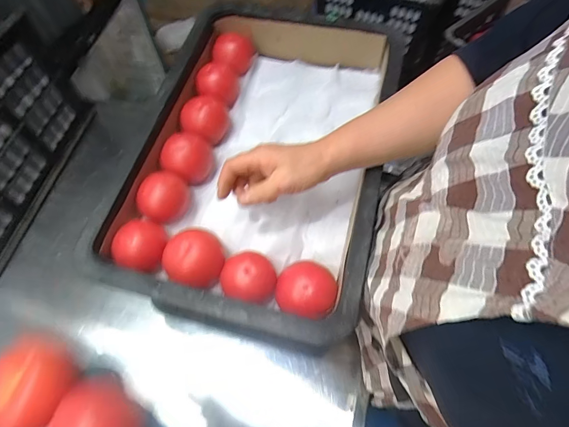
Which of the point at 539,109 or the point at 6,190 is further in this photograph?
the point at 6,190

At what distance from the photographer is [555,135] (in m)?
0.204

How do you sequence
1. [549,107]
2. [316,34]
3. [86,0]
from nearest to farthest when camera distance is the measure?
[549,107], [316,34], [86,0]

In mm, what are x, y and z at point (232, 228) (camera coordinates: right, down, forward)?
(-76, 22, 508)

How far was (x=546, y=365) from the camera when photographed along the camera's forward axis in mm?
175

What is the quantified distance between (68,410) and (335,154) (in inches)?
13.22

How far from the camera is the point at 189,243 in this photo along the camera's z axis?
1.402ft

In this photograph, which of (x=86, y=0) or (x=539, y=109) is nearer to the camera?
(x=539, y=109)

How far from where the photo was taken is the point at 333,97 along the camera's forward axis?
0.596 m

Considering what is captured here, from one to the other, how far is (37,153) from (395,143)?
727 millimetres

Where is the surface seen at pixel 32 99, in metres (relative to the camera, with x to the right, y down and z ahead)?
(-0.504, -0.228, 0.695)

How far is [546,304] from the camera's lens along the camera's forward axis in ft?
0.583

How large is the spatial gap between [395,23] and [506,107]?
4.566ft

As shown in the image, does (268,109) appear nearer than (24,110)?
Yes

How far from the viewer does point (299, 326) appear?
15.56 inches

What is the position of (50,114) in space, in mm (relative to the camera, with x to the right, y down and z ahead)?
(-507, -215, 755)

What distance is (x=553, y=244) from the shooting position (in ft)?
0.623

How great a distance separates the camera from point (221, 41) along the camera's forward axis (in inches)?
22.21

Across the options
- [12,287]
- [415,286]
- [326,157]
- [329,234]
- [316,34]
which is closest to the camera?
[415,286]

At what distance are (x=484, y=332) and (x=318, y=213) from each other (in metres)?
0.319

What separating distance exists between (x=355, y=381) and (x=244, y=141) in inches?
16.51

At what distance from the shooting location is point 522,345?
187 millimetres

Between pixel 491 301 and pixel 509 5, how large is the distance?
1093 millimetres
